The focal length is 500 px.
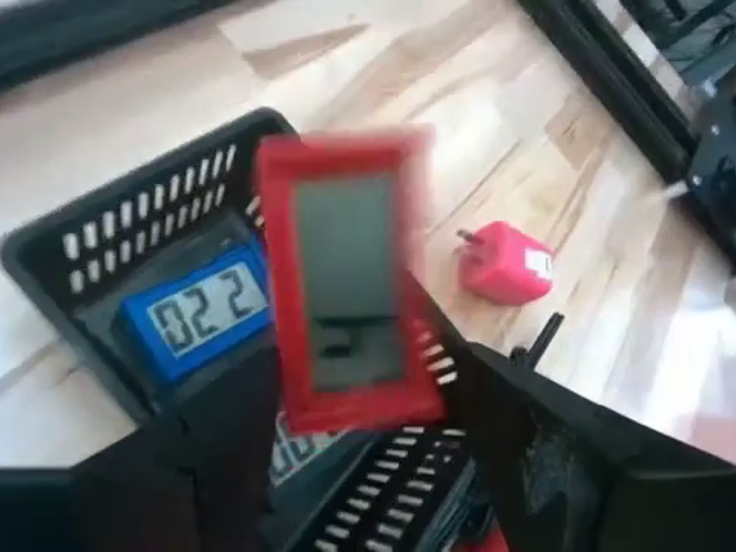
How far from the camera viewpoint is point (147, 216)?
0.578ft

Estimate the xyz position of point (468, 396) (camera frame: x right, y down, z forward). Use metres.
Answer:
(0.020, 0.024, 0.100)

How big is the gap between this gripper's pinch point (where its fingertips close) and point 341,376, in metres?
0.009

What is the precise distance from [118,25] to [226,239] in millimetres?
115

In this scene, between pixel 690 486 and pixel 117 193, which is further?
pixel 117 193

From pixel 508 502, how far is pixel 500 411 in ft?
0.049

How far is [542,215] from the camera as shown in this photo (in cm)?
36.4

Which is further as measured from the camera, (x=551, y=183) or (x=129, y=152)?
(x=551, y=183)

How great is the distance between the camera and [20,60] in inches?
7.61

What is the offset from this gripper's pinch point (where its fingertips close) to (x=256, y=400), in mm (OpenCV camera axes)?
(-19, 0, -30)

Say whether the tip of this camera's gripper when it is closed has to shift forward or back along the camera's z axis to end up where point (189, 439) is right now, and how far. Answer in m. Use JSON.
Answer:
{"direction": "back", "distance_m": 0.047}

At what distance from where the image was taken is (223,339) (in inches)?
7.49

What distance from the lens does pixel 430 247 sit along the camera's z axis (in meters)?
0.293

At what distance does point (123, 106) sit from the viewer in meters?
0.220

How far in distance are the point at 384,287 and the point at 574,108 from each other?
0.402 metres

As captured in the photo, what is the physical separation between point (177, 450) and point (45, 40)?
0.218 m

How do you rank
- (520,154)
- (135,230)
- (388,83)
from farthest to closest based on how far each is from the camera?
(520,154) > (388,83) > (135,230)

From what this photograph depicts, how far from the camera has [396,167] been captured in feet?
0.369

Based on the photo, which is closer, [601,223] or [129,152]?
[129,152]

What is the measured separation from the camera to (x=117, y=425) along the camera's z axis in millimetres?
174

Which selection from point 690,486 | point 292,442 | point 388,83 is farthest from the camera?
point 388,83

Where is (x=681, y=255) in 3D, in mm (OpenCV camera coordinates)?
(271, -18, 450)

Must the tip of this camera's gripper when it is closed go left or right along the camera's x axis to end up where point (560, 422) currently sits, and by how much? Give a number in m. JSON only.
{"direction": "right", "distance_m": 0.025}

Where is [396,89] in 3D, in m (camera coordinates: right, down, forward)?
(0.018, -0.122, 0.330)

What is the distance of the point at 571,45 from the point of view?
0.468m

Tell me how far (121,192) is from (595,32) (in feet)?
1.591

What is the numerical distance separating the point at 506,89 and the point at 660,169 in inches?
7.27
